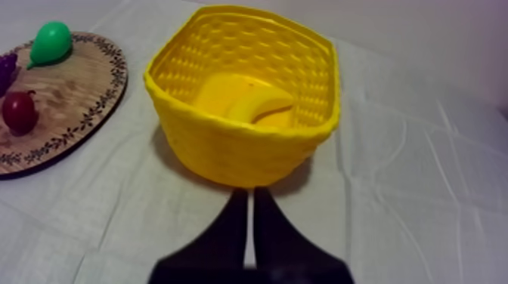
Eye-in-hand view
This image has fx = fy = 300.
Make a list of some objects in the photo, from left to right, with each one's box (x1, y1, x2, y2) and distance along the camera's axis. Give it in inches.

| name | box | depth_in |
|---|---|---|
| round wooden board | [0, 32, 127, 178] | 13.1 |
| white tablecloth | [0, 0, 508, 284] | 14.3 |
| red toy apple | [2, 91, 38, 135] | 10.3 |
| green toy pear | [27, 22, 72, 69] | 13.5 |
| yellow basket | [144, 5, 340, 188] | 15.6 |
| yellow toy banana | [226, 87, 293, 123] | 15.7 |

